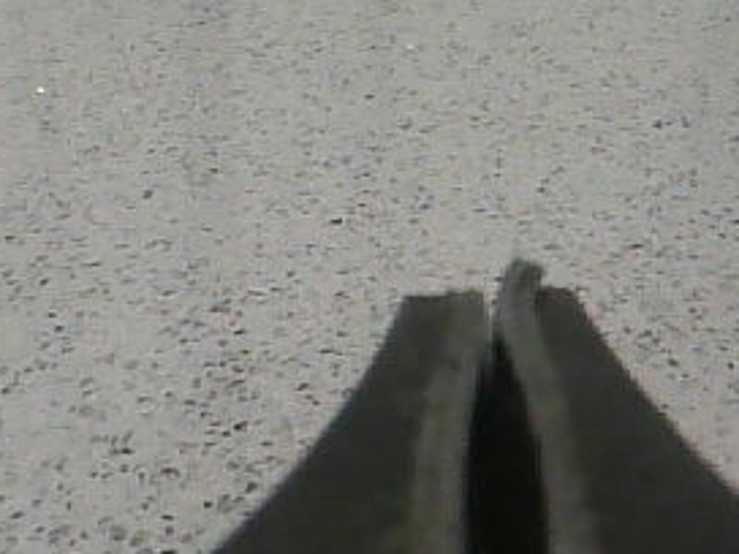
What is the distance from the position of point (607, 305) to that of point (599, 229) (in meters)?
0.029

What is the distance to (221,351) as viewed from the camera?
0.874 ft

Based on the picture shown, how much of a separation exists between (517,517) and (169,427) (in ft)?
0.514

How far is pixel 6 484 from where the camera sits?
0.790 ft

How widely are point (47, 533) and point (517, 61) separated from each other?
196 millimetres

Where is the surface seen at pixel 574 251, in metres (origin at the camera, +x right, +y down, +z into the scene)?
(0.044, -0.005, 0.287)

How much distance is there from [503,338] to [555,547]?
0.032 m

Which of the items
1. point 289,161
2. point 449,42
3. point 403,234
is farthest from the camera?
point 449,42

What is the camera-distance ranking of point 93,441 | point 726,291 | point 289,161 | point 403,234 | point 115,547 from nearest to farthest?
1. point 115,547
2. point 93,441
3. point 726,291
4. point 403,234
5. point 289,161

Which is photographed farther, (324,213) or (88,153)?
(88,153)

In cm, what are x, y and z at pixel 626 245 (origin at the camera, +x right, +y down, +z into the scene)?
(5.5, -0.6, 28.6)

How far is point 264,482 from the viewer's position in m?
0.233

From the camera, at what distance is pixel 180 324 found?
276mm

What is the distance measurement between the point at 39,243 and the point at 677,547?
24.8 cm

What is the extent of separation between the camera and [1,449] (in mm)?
248

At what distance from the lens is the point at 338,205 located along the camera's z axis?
1.021 ft

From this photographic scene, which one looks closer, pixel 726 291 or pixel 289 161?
pixel 726 291

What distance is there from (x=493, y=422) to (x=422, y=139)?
22.7 cm

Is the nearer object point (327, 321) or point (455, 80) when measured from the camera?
point (327, 321)

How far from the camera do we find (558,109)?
34.4cm

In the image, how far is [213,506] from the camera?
23.0 centimetres

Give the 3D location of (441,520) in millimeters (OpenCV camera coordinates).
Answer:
(4, 14, 84)

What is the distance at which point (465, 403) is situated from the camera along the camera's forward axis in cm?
10.0
